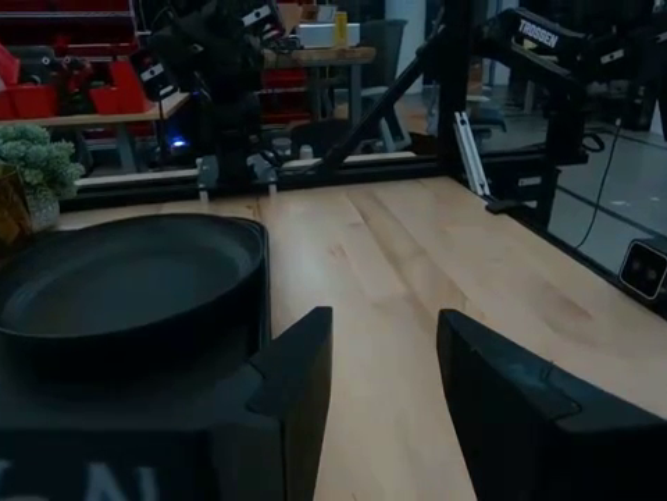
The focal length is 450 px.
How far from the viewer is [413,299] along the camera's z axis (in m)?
0.431

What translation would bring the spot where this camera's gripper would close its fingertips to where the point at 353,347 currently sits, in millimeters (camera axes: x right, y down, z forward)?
(2, 59, 260)

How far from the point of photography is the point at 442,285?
1.480 feet

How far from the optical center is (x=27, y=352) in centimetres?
34.9

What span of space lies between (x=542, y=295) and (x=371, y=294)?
166 millimetres

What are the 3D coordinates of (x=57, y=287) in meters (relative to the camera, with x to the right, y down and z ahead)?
(-0.277, 0.037, 0.462)

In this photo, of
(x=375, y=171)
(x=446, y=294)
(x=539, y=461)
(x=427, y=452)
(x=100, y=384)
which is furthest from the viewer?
(x=375, y=171)

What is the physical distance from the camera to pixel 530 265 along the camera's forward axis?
485 millimetres

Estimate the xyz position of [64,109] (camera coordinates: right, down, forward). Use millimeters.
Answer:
(-1286, -676, 2200)

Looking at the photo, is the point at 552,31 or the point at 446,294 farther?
the point at 552,31

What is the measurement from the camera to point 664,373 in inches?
12.79

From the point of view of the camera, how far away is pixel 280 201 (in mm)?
704

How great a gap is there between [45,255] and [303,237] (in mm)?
282

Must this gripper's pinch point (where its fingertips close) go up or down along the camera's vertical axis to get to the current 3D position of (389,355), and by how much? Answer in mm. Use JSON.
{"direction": "down", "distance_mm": 63}

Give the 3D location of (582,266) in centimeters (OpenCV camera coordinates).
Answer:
(27.2, 1.7, 47.7)

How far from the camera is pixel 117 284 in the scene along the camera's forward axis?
470 millimetres

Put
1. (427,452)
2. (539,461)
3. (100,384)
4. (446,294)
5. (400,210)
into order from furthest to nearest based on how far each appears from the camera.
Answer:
(400,210)
(446,294)
(100,384)
(427,452)
(539,461)

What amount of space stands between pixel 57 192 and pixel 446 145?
1.969ft

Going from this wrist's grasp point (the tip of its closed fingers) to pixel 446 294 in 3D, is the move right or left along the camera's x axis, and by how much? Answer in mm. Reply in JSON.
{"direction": "right", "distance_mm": 97}

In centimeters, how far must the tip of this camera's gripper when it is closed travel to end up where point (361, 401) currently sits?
22.1

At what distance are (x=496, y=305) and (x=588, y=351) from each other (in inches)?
3.44

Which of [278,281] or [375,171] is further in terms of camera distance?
[375,171]

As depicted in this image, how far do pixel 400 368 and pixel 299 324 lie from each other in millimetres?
266

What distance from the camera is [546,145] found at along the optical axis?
0.864 metres

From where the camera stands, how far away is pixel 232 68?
1.769ft

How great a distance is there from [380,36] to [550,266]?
2.478 meters
